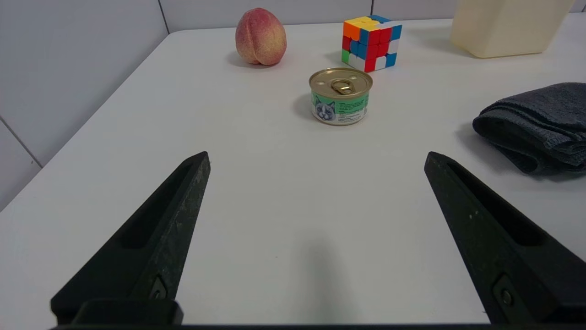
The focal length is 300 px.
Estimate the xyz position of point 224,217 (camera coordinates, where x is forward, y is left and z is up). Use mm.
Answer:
(223, 52, -38)

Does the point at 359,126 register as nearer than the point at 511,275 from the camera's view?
No

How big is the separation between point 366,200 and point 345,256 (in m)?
0.054

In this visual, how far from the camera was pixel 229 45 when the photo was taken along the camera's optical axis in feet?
1.650

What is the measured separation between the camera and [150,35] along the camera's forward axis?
0.515m

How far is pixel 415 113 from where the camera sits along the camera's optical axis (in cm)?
31.9

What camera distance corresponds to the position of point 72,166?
27.5cm

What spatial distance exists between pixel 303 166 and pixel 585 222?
0.680 ft

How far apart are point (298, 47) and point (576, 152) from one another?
37.9 cm

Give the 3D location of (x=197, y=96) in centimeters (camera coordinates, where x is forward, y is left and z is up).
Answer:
(36.8, 11.9, 8.8)

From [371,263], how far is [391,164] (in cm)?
10.1

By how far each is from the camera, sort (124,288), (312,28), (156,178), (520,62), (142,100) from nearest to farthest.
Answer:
(124,288)
(156,178)
(142,100)
(520,62)
(312,28)

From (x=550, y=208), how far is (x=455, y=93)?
177 mm

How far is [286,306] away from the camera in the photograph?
0.172 metres

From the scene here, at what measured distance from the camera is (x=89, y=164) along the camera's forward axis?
276 millimetres

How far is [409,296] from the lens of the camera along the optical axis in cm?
17.3

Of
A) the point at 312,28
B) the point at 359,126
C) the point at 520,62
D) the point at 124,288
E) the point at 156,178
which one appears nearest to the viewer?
the point at 124,288

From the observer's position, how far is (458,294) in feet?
0.565

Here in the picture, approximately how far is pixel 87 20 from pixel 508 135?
0.473 meters

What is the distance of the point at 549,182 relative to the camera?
0.768ft

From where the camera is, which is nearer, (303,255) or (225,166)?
(303,255)

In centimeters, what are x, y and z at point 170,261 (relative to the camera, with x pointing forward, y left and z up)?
(8.1, 3.4, -2.6)

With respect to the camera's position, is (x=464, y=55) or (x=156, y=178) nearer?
(x=156, y=178)
